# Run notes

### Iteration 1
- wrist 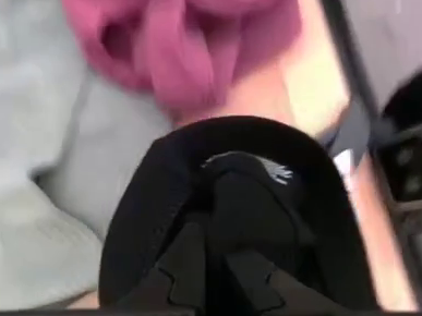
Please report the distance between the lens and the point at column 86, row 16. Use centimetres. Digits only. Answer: 19.9
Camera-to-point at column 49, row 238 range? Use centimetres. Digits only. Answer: 19.3
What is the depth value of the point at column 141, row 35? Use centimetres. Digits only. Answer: 20.3

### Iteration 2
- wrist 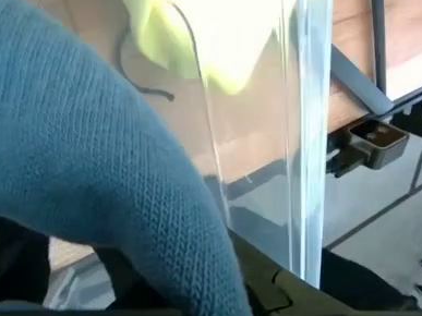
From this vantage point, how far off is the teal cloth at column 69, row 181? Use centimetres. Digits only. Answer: 7.1

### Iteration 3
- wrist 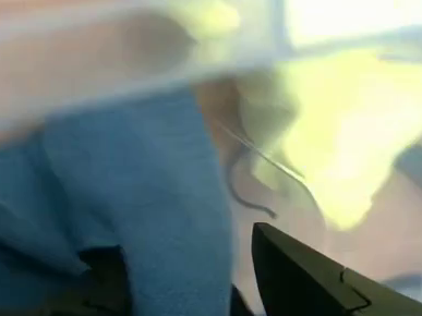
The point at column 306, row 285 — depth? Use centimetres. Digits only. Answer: 7.3
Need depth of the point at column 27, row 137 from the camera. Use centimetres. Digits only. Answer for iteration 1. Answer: 20.3
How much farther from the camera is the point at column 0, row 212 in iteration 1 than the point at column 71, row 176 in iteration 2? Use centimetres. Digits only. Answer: 12.2

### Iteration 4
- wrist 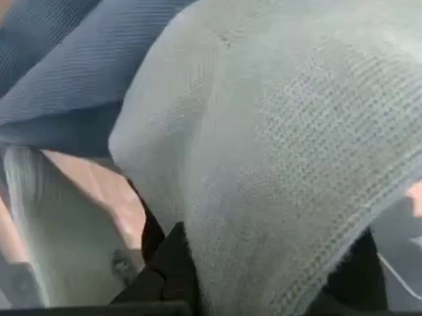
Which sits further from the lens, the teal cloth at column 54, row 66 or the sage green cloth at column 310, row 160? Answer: teal cloth
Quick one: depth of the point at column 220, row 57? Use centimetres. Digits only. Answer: 10.3
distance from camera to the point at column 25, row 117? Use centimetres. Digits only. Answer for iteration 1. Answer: 20.5
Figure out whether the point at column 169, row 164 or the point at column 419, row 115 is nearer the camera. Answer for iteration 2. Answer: point at column 169, row 164
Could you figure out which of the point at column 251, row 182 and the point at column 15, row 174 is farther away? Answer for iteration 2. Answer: point at column 251, row 182
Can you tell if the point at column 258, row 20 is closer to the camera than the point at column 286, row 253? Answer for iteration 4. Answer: No.
